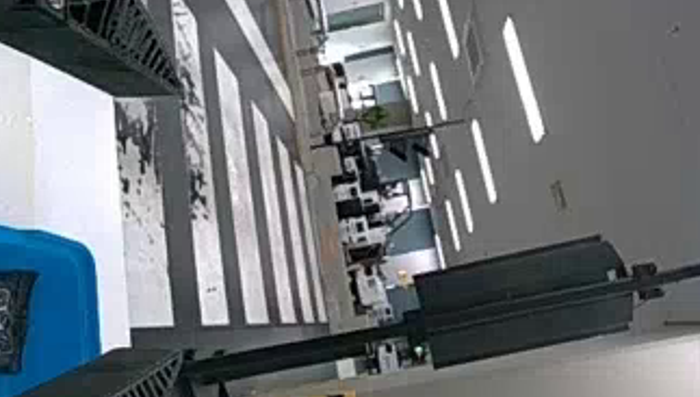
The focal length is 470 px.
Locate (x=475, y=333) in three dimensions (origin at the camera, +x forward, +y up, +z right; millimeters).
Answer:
(1624, -471, 439)

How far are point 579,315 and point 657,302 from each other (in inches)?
72.15

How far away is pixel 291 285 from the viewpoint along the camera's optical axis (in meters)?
4.929

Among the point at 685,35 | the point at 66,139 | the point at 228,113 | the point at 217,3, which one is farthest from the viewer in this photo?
the point at 217,3

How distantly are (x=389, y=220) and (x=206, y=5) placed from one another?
24.725ft

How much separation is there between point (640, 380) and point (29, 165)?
8.148ft

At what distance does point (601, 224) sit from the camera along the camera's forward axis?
3.598 m

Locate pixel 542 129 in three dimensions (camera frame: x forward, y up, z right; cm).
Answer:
(446.7, 65.3, 182.2)

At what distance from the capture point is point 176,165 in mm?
2709

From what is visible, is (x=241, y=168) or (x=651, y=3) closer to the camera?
(x=651, y=3)

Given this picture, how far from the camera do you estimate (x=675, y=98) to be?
8.113 feet

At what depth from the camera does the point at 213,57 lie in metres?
3.841

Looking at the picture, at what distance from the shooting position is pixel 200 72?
343.7cm

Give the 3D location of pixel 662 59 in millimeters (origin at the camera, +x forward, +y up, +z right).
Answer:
(2526, 740, 1665)

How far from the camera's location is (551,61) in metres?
3.988

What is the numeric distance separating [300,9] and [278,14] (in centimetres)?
109.3

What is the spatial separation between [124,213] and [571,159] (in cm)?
346.7

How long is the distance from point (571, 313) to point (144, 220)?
186.6cm

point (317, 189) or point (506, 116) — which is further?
point (317, 189)

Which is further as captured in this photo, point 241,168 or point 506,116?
point 506,116

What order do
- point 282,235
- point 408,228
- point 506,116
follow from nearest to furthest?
point 282,235 → point 506,116 → point 408,228

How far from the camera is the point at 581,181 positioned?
382.6cm

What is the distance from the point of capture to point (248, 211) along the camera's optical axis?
3916mm
